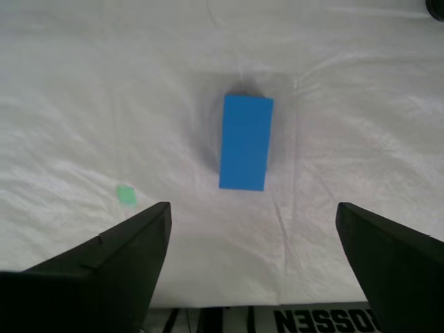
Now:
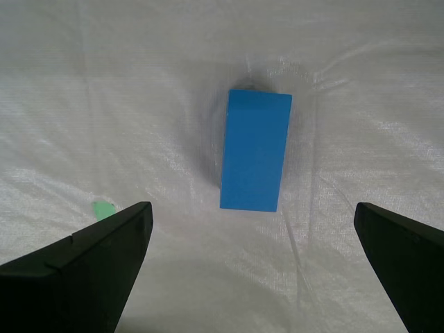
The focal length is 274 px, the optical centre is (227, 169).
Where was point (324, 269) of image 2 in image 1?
[306, 241]
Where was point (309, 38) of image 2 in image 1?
[289, 52]
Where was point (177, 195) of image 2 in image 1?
[184, 180]
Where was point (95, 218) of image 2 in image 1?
[118, 200]
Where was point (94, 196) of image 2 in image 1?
[118, 182]
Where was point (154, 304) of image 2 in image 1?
[166, 271]
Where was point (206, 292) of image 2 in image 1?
[209, 261]
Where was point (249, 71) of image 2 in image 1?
[241, 79]
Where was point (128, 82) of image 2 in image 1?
[144, 89]
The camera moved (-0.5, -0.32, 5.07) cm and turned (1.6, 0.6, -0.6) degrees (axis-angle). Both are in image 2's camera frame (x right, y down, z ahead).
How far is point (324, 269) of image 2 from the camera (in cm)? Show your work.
In image 1: (306, 241)
Lens distortion: small
Without the rotation = (306, 241) rotated by (-1.6, -0.6, 0.6) degrees = (303, 250)
Parallax in x = 303 - 324 = -21 px
Pixels from centre = 303 - 227 = 76 px
Depth = (focal length * move right - pixels from centre * move ahead) / parallax = (274 * (-0.5) - 76 * 5.07) / (-21) = (-137 - 385.32) / (-21) = -522.32 / (-21) = 24.9 cm
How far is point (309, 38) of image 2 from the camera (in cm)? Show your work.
In image 1: (289, 52)
Lens distortion: small
Without the rotation = (289, 52) rotated by (-1.6, -0.6, 0.6) degrees = (286, 62)
Parallax in y = 62 - 38 = 24 px
Pixels from centre = 62 - 169 = -107 px
Depth = (focal length * move down - pixels from centre * move ahead) / parallax = (274 * (-0.32) - (-107) * 5.07) / 24 = (-87.68 - (-542.49)) / 24 = 454.81 / 24 = 19.0 cm
